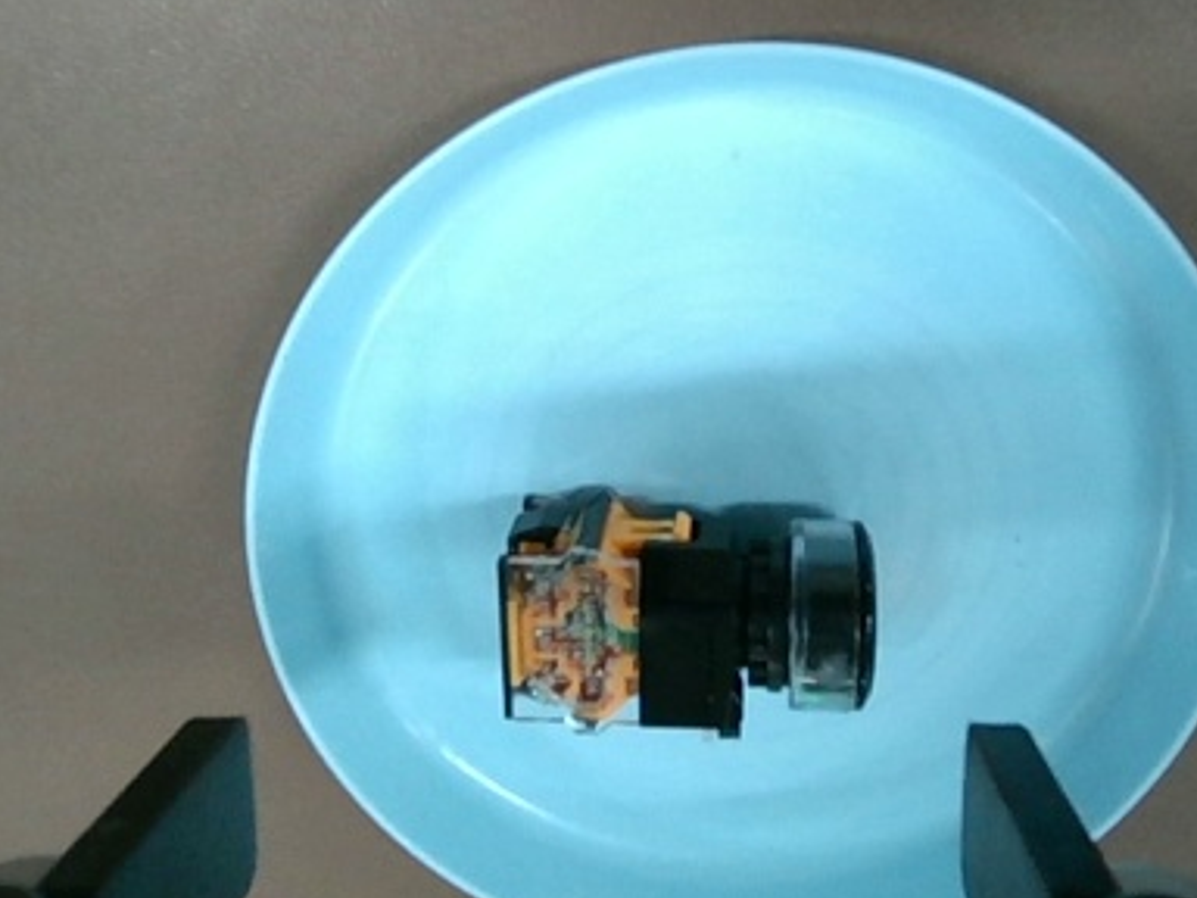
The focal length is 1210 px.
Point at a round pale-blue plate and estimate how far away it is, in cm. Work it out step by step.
Pixel: (1045, 241)
Opposite edges: (329, 764), (1177, 238)
Size in the image = sqrt((1177 - 329)**2 + (764 - 238)**2) = 998 px
True size ~ 18.5 cm
Depth = focal length * true size / size in the image = 1210 * 18.5 / 998 = 22.4 cm
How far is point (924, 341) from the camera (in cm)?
22.5
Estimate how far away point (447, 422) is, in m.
0.230
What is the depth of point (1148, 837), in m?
0.265
